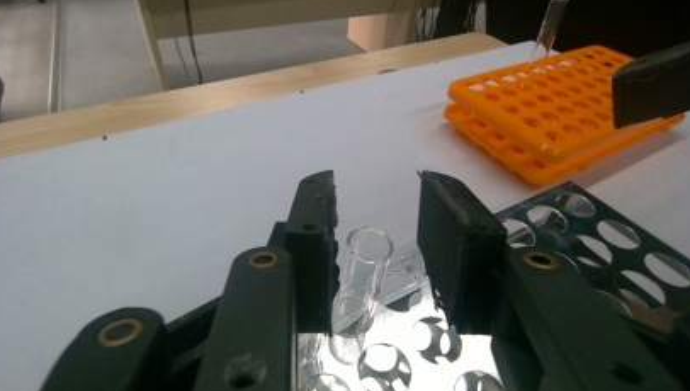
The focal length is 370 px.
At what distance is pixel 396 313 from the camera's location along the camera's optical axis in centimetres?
14.3

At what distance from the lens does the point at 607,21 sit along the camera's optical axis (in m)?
1.010

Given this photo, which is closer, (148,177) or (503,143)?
(148,177)

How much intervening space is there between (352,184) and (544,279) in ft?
0.794

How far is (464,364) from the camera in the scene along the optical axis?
0.130 metres

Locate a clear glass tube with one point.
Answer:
(362, 281)

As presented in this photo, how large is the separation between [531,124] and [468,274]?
10.96 inches

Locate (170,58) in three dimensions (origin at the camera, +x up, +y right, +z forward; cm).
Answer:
(57.0, -72.6, 152.2)

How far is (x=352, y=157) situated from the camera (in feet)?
1.093

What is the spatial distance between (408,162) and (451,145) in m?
0.055

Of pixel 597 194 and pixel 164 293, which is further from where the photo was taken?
pixel 597 194

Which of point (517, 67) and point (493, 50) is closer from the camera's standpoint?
point (517, 67)

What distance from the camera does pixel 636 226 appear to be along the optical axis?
187 mm

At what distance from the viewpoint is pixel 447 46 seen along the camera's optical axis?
591 millimetres

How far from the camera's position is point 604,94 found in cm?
35.3

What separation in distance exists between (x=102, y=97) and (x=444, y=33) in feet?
5.041

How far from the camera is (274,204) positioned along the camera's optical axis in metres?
0.284

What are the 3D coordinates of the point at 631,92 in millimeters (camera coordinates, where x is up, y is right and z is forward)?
(38, 104, 135)
